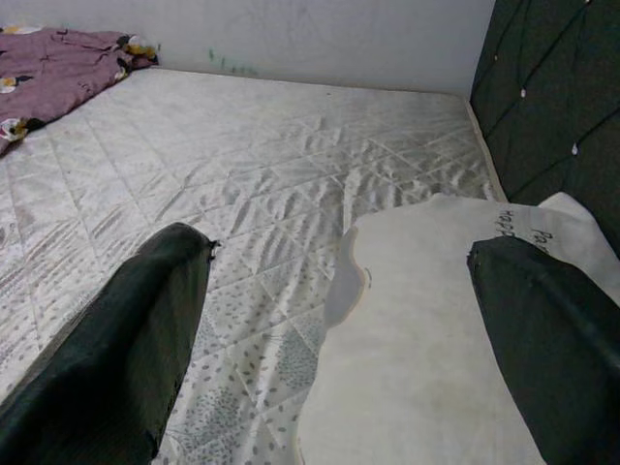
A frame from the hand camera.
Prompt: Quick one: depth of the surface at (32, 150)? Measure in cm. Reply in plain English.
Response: That's 92.6 centimetres.

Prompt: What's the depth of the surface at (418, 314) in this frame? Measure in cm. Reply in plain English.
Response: Somewhere near 37.3 centimetres.

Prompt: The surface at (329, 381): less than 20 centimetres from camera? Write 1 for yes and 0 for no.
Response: 0

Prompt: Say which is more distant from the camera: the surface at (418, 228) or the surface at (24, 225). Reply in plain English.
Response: My answer is the surface at (24, 225).

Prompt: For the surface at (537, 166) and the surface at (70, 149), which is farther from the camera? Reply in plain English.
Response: I think the surface at (70, 149).

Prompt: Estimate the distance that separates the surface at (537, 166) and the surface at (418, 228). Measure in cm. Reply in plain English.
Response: roughly 33.0 centimetres

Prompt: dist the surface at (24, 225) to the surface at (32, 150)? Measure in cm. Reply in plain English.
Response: My estimate is 30.9 centimetres.

